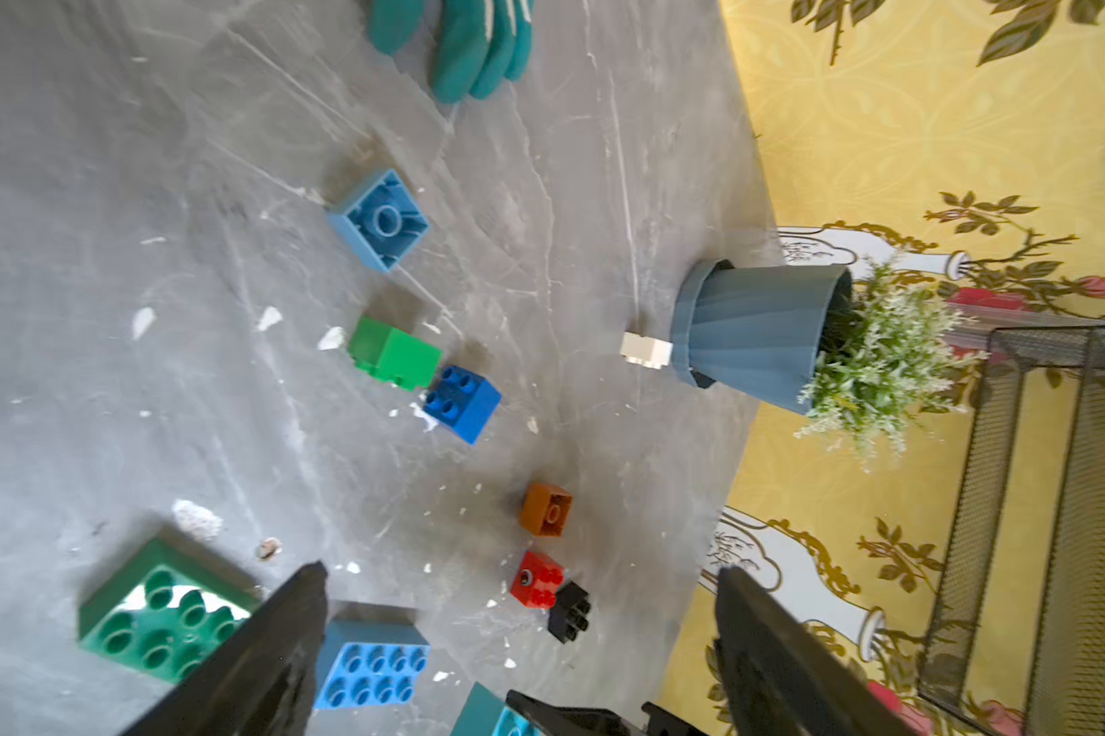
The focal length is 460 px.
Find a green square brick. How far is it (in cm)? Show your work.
Location: (390, 354)
Edge pixels: (352, 337), (433, 375)
Size in pixels = sqrt((433 - 352)^2 + (375 - 337)^2) = 89 px
Physical size: about 4.3 cm
Depth = focal length * physical size / size in pixels = 460 * 4.3 / 89 = 22.2 cm
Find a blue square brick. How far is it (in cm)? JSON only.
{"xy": [462, 402], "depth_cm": 25.0}
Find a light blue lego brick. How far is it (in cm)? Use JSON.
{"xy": [371, 662], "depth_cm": 24.3}
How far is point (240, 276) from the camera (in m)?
0.189
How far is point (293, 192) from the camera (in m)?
0.197
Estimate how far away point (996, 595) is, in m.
0.552
